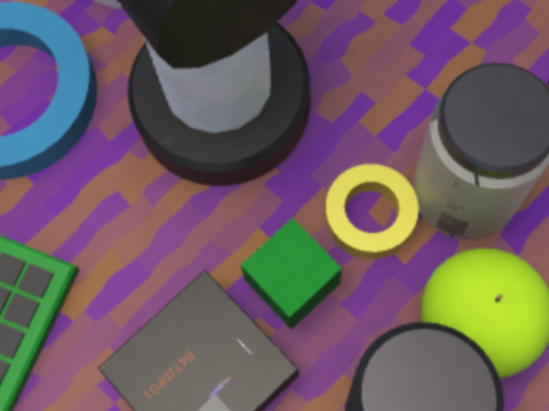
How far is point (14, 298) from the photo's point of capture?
550 millimetres

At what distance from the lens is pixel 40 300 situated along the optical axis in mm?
552

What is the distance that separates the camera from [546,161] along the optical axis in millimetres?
473

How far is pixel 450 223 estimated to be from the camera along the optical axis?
541 millimetres

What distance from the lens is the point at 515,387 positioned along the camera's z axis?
542 mm

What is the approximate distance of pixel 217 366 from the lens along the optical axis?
0.52 metres

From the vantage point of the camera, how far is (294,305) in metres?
0.52

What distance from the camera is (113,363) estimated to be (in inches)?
20.68
